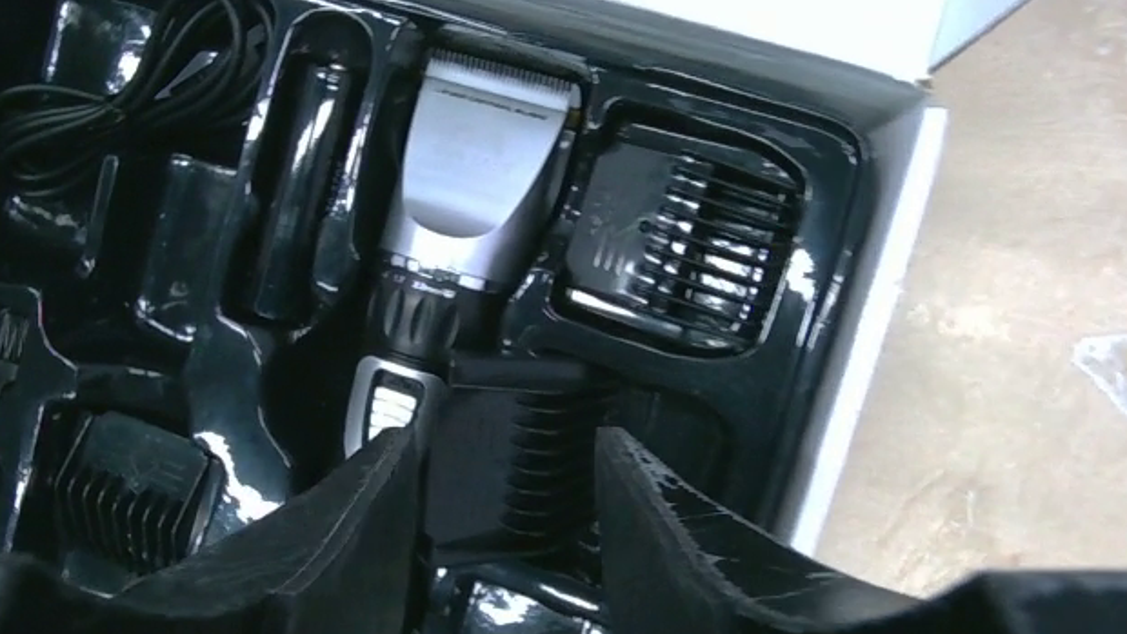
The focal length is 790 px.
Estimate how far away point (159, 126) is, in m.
0.22
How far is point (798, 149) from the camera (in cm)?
18.0
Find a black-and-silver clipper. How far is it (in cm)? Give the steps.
Location: (475, 193)
Endpoints: (383, 249), (517, 283)
Apparent size = √((517 − 383)² + (283 − 249)²) = 138 px
Actual size ≈ 3.5 cm
Depth = focal length × actual size / apparent size = 790 × 3.5 / 138 = 20.0 cm
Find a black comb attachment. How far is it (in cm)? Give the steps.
Location: (139, 482)
Endpoints: (109, 561), (158, 430)
Apparent size = √((158 − 109)² + (561 − 430)²) = 140 px
Actual size ≈ 3.8 cm
Depth = focal length × actual size / apparent size = 790 × 3.8 / 140 = 21.4 cm
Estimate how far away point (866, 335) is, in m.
0.17
